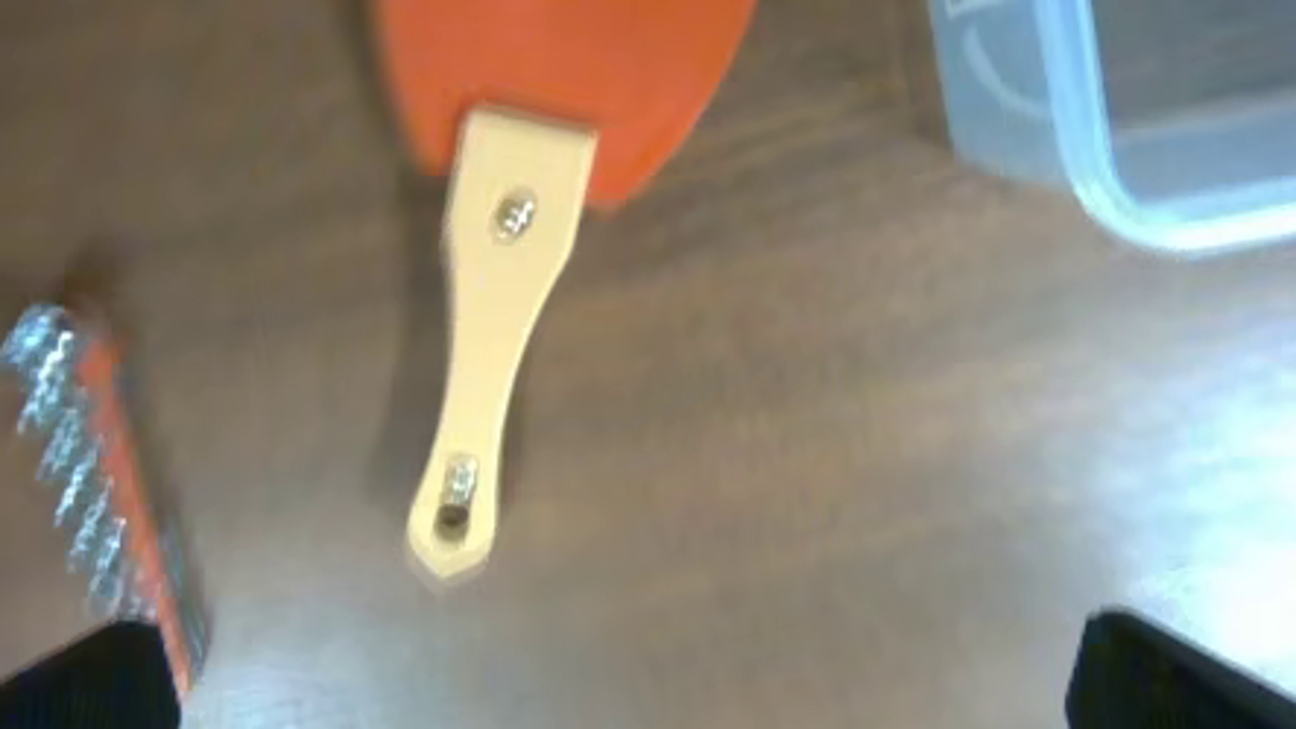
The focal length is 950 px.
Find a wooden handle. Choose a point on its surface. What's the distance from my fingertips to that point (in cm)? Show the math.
Where the fingertips would meet: pixel (617, 666), depth ≈ 9.5 cm
Wooden handle: pixel (525, 156), depth ≈ 24.6 cm
Forward = object depth − fingertip depth = 24.6 − 9.5 = 15.1 cm
Right of the fingertips ≈ -2.5 cm
Down from the fingertips ≈ -7.9 cm
Total distance = √(forward² + right² + down²) = √(15.1² + (-2.5)² + (-7.9)²) = 17.2 cm
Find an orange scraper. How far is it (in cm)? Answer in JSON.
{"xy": [557, 10], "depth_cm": 24.1}
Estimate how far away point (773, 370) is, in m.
0.276
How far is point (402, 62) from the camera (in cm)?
24.4
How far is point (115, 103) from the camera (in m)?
0.257
